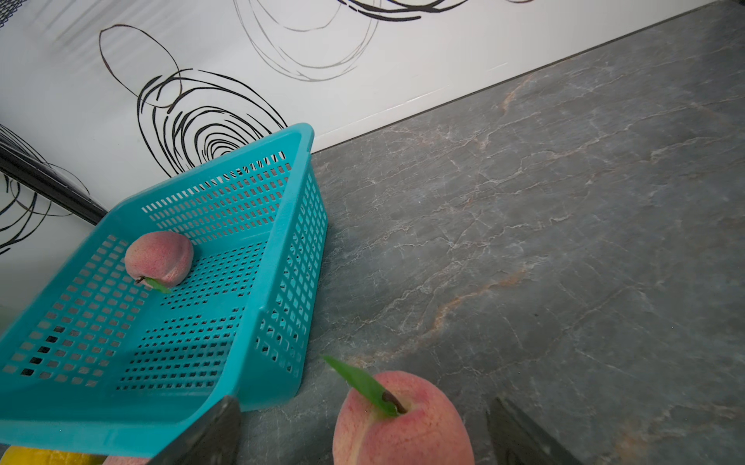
(1) I need to line up with the pink peach at column 425, row 436. How far sideways? Roughly is fine.
Solution: Approximately 0.03 m to the right.
(2) Tell me how far into the scene the basket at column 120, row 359 sits, measured from the camera. Roughly is fine.
Solution: 0.33 m from the camera.
(3) alignment move for the green leaf at column 368, row 388? Roughly is fine.
Solution: 0.00 m to the right and 0.04 m down, roughly.
(4) Give the up/down error between the gripper's forward axis and the pink peach at column 425, row 436, measured in the wrist camera view. Roughly is fine.
Solution: 0.04 m down relative to the gripper axis.
(5) Which way is the basket, left or right of the gripper jaws?
Solution: Left, I think.
(6) depth from camera for the green leaf at column 368, row 388
Roughly is fine.
Solution: The green leaf at column 368, row 388 sits about 0.13 m away.
